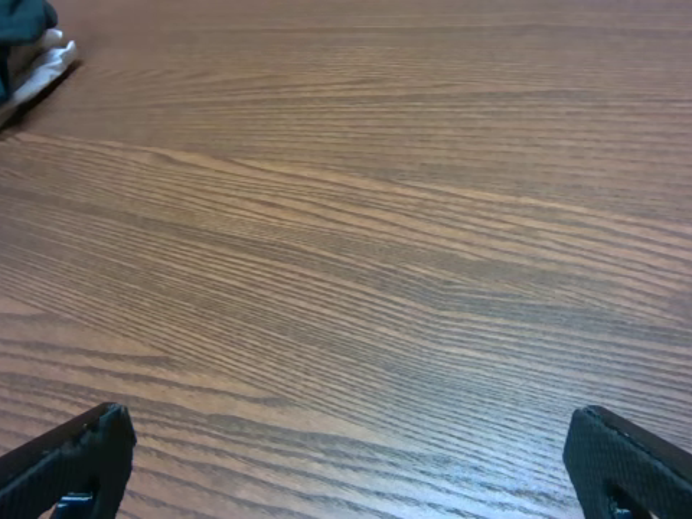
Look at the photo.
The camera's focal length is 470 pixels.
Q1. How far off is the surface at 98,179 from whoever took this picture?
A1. Around 39.6 centimeters

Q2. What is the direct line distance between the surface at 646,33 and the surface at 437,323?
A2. Around 31.8 centimeters

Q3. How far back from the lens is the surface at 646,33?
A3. Around 37.2 centimeters

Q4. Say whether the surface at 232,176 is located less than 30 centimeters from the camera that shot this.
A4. Nope

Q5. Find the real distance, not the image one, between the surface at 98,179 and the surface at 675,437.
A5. Around 42.7 centimeters

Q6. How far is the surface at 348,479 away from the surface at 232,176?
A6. Around 24.0 centimeters

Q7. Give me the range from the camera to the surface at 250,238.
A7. Around 31.3 centimeters

